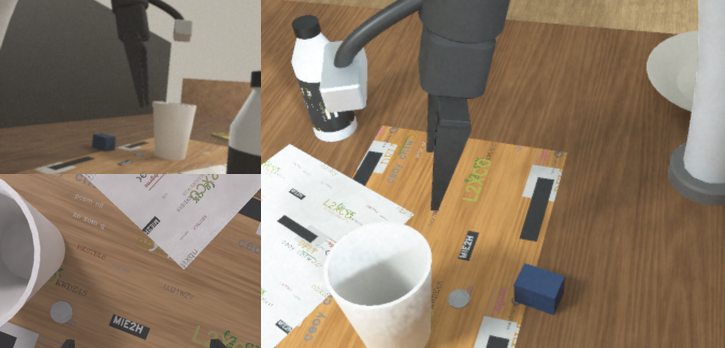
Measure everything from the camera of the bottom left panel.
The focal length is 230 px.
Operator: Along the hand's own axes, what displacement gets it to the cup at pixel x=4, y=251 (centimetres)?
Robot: left: 12.4 centimetres, up: 2.2 centimetres, forward: 10.6 centimetres
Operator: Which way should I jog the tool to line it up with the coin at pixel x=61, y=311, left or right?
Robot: left
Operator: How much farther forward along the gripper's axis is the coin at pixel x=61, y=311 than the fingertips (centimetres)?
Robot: roughly 9.5 centimetres
